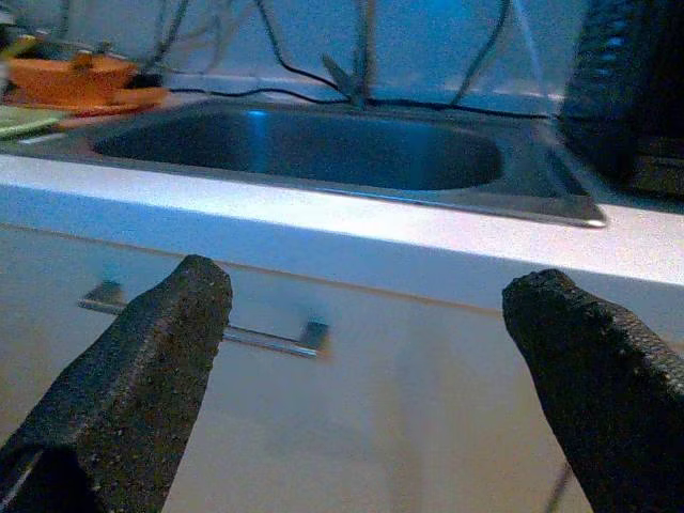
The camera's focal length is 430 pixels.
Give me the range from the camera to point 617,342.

6.9 centimetres

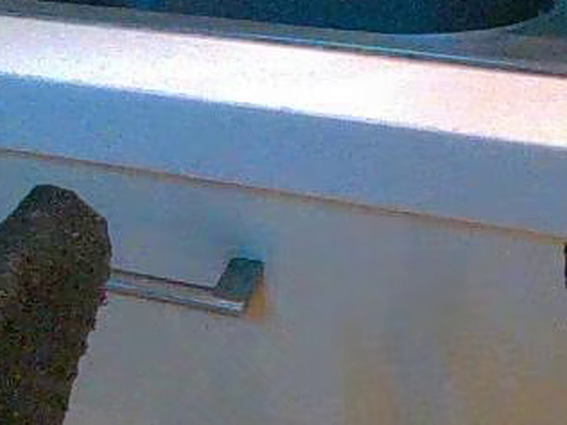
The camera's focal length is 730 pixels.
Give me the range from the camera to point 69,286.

8.8 centimetres

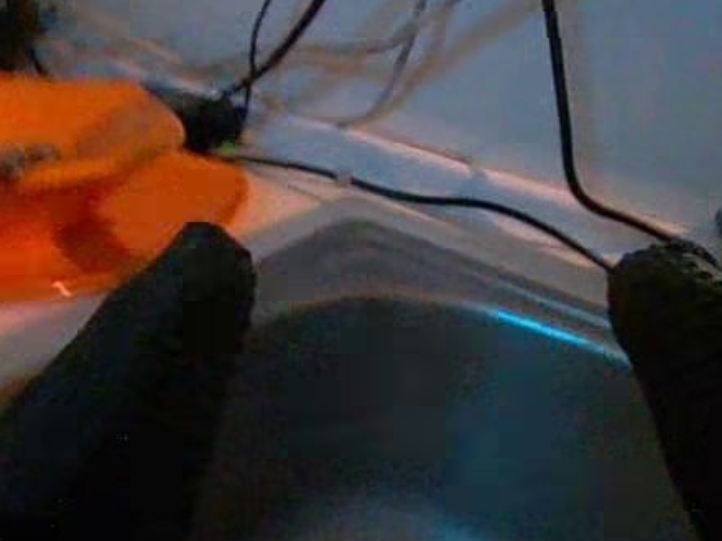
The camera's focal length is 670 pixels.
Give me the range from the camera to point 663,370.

8.8 centimetres

